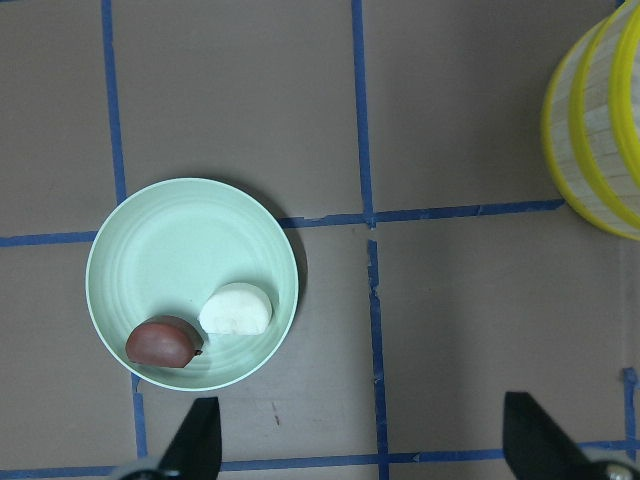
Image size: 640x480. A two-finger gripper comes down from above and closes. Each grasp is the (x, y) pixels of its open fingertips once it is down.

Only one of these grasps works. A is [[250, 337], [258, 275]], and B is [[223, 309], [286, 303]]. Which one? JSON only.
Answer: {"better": "A", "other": "finger_hits_object"}

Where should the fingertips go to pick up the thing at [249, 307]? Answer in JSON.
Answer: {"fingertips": [[238, 338], [243, 271]]}

